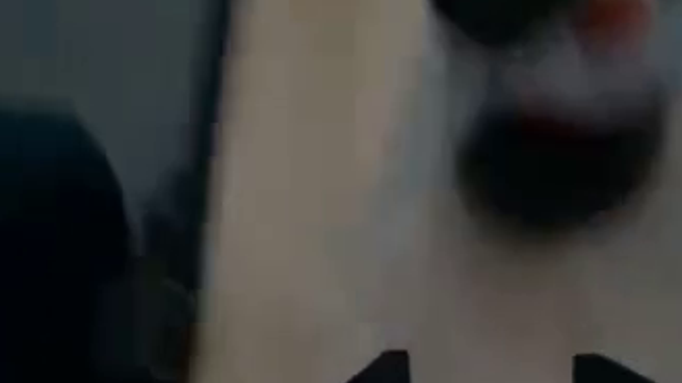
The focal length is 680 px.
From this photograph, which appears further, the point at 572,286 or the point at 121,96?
the point at 121,96

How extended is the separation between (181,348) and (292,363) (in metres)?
0.05

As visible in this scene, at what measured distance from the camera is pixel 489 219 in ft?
1.12

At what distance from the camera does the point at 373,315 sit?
0.33m

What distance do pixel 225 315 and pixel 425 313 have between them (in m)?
0.10

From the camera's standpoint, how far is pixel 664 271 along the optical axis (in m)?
0.31

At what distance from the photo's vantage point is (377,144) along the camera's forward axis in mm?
376

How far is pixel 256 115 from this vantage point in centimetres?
39.9

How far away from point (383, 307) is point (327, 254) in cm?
4.1

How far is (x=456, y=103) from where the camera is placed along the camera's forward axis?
1.256 feet

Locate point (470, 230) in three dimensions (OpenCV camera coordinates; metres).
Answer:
(0.067, 0.020, 0.341)

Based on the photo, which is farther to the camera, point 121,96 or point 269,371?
point 121,96

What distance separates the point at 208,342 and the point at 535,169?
0.19 metres

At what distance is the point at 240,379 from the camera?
319mm

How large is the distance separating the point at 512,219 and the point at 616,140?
7.5 cm

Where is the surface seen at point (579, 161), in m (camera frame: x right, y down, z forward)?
(0.127, -0.016, 0.351)

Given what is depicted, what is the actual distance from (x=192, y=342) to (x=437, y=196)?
0.14 metres

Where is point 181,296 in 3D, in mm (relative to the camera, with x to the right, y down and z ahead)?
(-77, 52, 338)

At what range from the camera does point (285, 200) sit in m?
0.37

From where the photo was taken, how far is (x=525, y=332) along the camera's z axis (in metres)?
0.31
